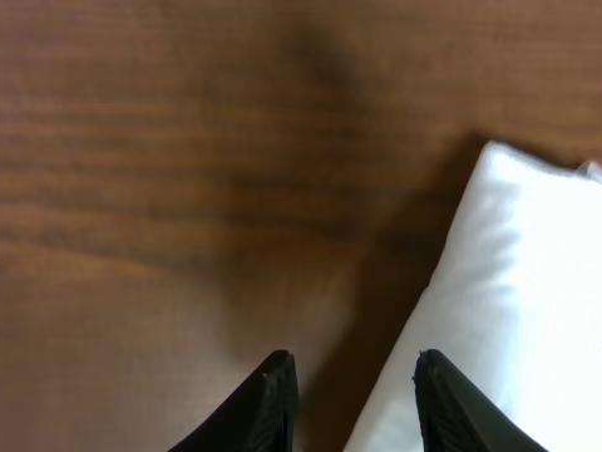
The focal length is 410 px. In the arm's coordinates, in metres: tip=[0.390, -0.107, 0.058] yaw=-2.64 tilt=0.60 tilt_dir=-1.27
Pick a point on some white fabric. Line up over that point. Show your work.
White fabric: pixel (578, 283)
Spot straight below the gripper: (332, 333)
Offset right in the image ≈ 0.102 m
Offset up in the image ≈ 0.020 m
Image right, in the arm's axes = (cos(yaw), sin(yaw)) = (cos(-2.64), sin(-2.64)) = (-0.877, -0.481)
Image up, in the arm's axes = (-sin(yaw), cos(yaw)) = (0.481, -0.877)
Move = offset right × image right + offset up × image up = 0.102 × (-0.877, -0.481) + 0.020 × (0.481, -0.877) = (-0.080, -0.067) m
Goal = tip + move = (0.390, -0.107) + (-0.080, -0.067) = (0.310, -0.174) m
Distance to move = √((-0.080)² + (-0.067)²) = 0.104 m
Lined up before moving (within 0.02 m)? 0.104 ≥ 0.02, so no
